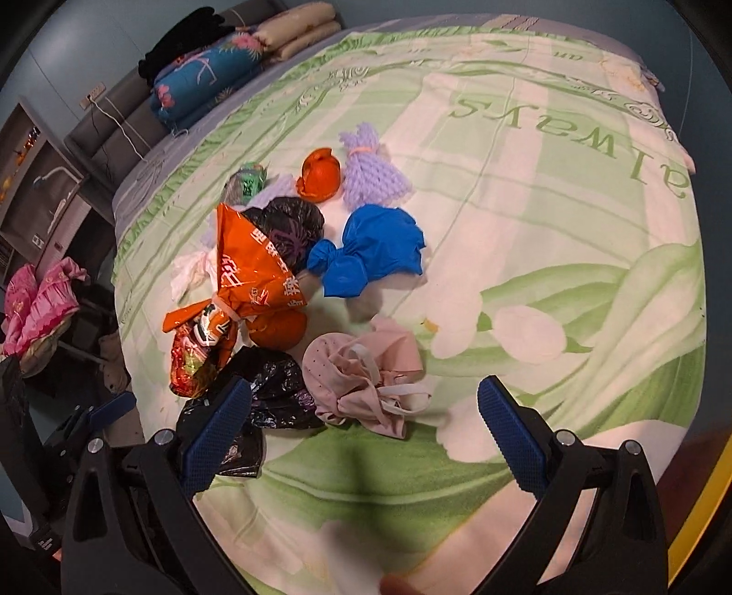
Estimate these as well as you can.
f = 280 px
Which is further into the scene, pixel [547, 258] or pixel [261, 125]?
pixel [261, 125]
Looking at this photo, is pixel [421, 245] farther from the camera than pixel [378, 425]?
yes
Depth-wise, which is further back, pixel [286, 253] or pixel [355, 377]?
pixel [286, 253]
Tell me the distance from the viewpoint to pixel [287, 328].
~20.1 cm
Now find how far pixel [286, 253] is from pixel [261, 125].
~51.6 cm
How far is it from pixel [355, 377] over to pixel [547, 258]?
~16.1 cm
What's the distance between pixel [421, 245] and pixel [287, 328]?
~11.7 cm
